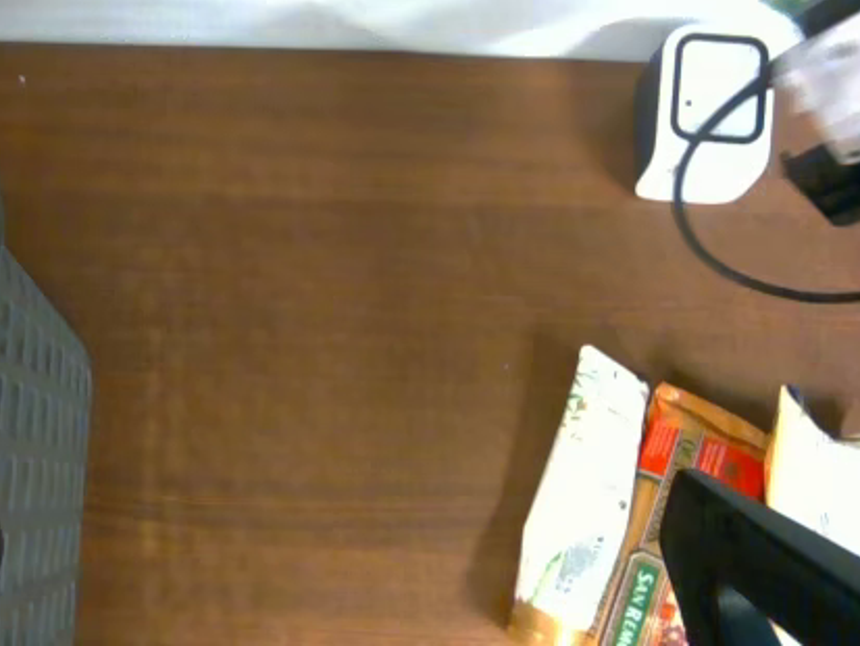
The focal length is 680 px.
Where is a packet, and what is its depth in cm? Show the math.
Location: (579, 503)
Edges: (538, 489), (628, 517)
Size in pixels = √((628 − 538)² + (517 − 489)²) = 94 px
Real size ≈ 6.3 cm
Distance from the camera = focal length × real size ÷ size in pixels = 680 × 6.3 ÷ 94 = 45.6 cm
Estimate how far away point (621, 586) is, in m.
0.46
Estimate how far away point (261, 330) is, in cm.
55.1
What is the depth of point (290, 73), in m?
0.63
